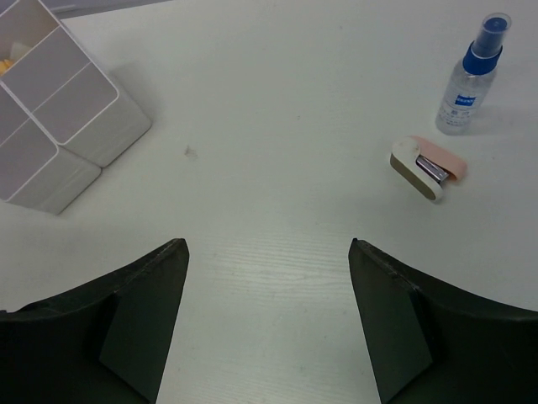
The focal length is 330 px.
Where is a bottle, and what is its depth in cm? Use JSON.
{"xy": [473, 75], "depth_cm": 25.3}
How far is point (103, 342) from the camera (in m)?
0.077
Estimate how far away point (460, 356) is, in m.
0.062
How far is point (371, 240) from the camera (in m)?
0.324
